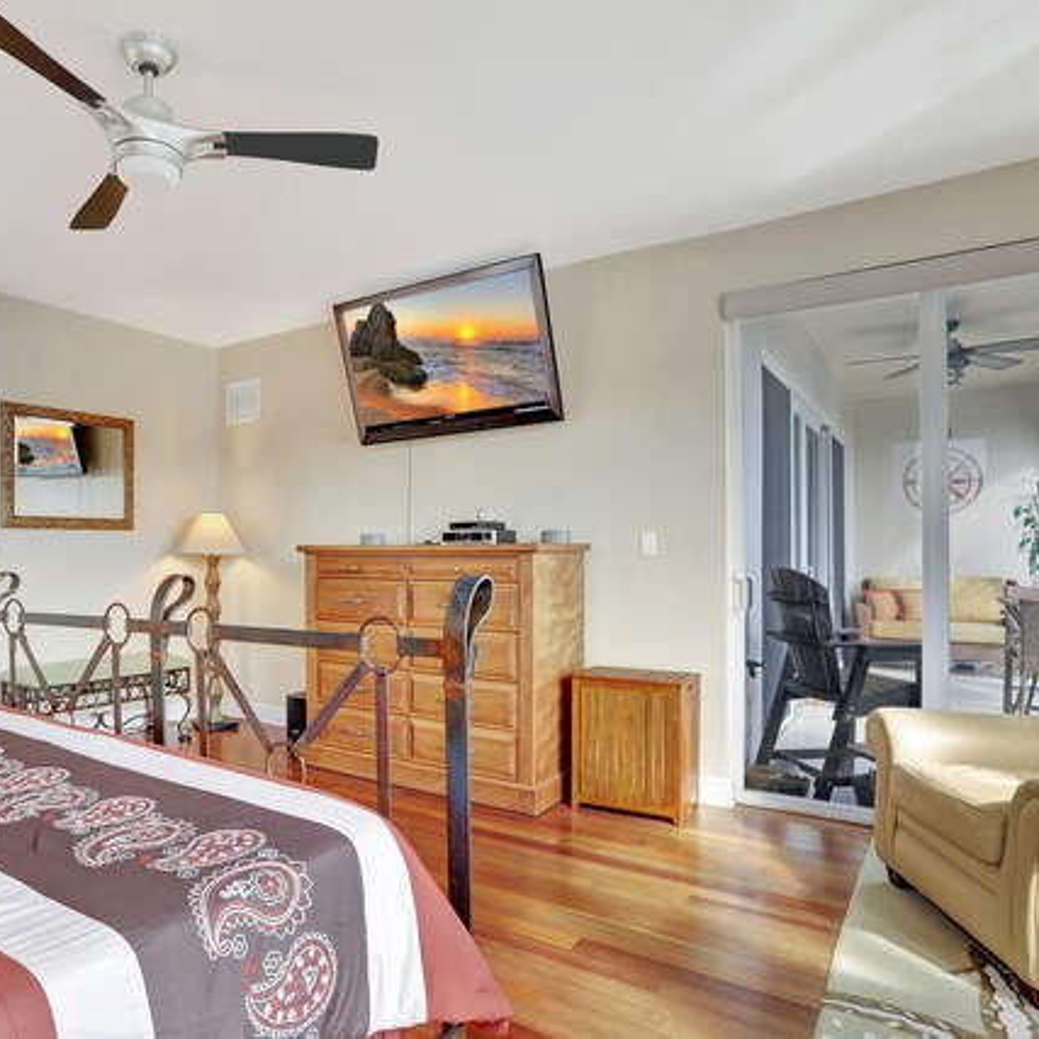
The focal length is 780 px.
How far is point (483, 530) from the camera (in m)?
3.77
